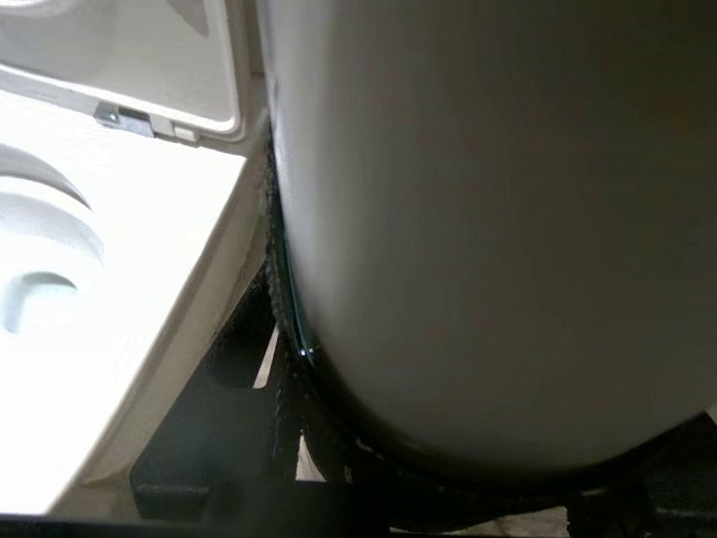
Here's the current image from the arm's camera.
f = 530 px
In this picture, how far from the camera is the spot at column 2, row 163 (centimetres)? It's 52.5 centimetres away.
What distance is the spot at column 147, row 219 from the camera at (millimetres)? I'd say 489 millimetres.
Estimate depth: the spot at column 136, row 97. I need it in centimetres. It's about 47.8 centimetres away.
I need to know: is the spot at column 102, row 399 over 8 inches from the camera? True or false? true
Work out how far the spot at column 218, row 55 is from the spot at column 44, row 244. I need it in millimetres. Roughly 347 millimetres.
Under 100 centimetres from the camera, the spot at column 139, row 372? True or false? true
